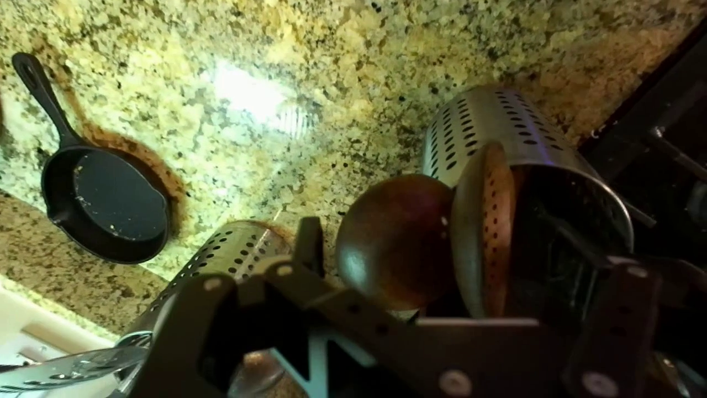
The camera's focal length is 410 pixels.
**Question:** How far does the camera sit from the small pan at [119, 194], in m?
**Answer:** Close to 0.491 m.

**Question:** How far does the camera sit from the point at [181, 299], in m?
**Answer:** Close to 0.103 m.

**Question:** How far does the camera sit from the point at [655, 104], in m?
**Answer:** Close to 0.338 m.

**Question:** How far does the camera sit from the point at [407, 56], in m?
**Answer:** Close to 0.369 m.

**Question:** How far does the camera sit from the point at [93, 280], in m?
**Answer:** Close to 0.500 m.

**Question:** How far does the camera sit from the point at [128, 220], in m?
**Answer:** Close to 0.510 m.

